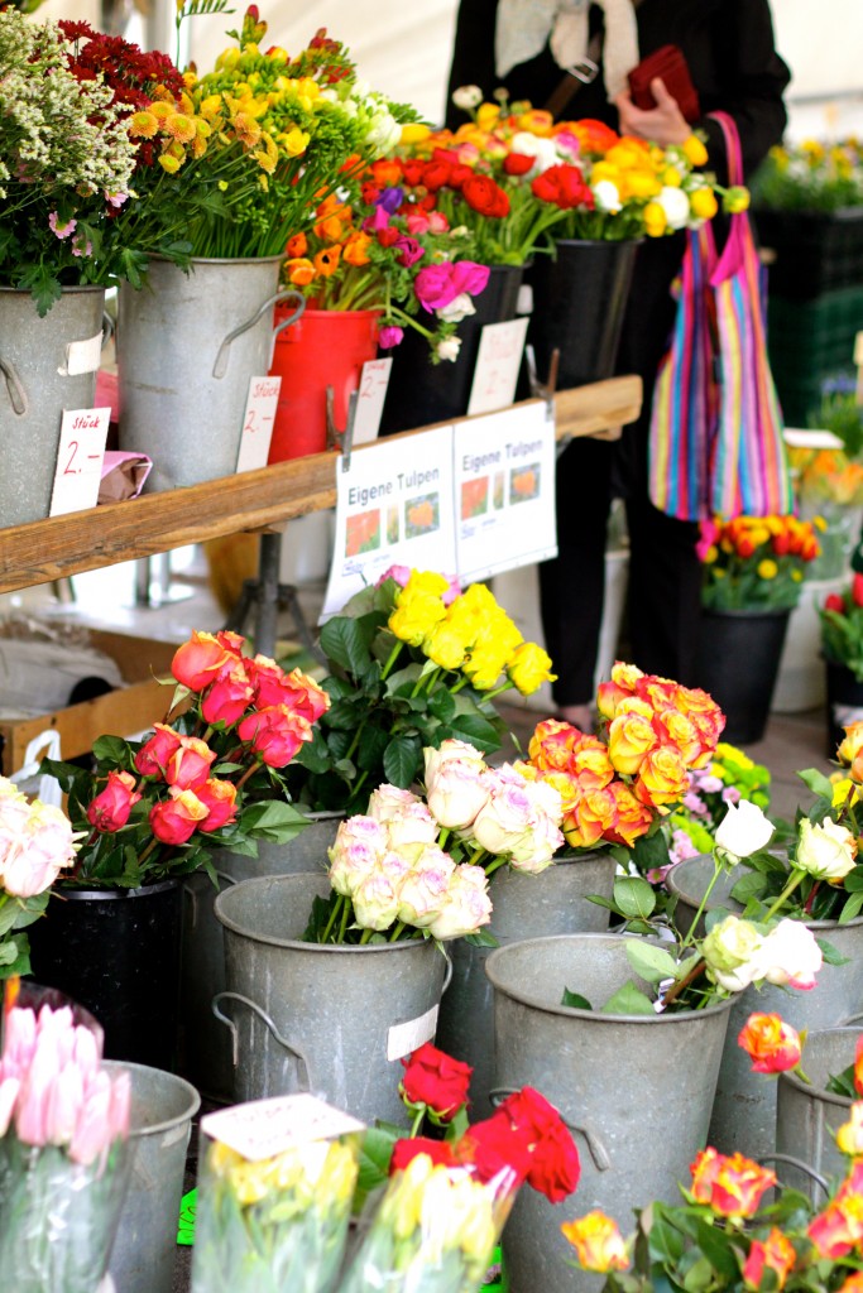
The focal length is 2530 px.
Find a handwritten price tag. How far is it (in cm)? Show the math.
Pixel: (277, 1125)
Opposite edges: (202, 1130), (363, 1123)
Size in the image = sqrt((363 - 202)^2 + (1130 - 1123)^2) = 161 px
True size ≈ 14.2 cm
Distance from the camera = focal length * true size / size in the image = 2530 * 14.2 / 161 = 223.1 cm
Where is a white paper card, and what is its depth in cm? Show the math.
Pixel: (391, 513)
Opposite edges: (326, 618), (440, 427)
Size in the image = sqrt((440 - 326)^2 + (618 - 427)^2) = 222 px
True size ≈ 30.3 cm
Distance from the camera = focal length * true size / size in the image = 2530 * 30.3 / 222 = 345.3 cm
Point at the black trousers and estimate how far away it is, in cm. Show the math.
Pixel: (648, 528)
Opposite edges: (586, 702), (648, 245)
Size in the image = sqrt((648 - 586)^2 + (702 - 245)^2) = 461 px
True size ≈ 87.7 cm
Distance from the camera = focal length * true size / size in the image = 2530 * 87.7 / 461 = 481.3 cm
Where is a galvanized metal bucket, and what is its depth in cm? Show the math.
Pixel: (211, 945)
Opposite edges: (182, 1071), (310, 815)
Size in the image = sqrt((310 - 182)^2 + (1071 - 815)^2) = 286 px
True size ≈ 34.4 cm
Distance from the camera = focal length * true size / size in the image = 2530 * 34.4 / 286 = 304.3 cm
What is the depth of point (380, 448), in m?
3.42
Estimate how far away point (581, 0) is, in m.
4.40
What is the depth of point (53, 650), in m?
4.23
